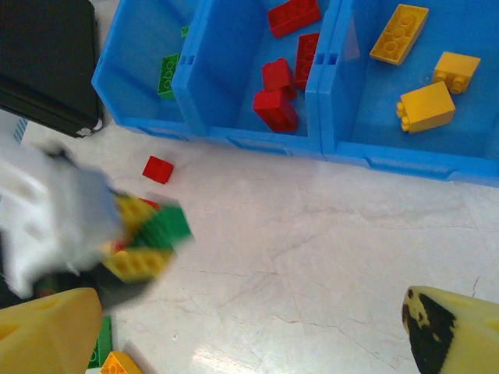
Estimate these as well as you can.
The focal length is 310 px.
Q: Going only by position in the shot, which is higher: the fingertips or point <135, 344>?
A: In the shot, the fingertips appear higher than point <135, 344>.
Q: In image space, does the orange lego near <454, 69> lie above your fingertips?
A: Yes.
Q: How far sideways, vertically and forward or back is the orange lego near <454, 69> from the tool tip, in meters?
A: 0.194m to the right, 0.046m up and 0.238m forward, gripper frame.
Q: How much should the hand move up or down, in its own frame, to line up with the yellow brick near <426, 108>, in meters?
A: Estimate: 0.013m up.
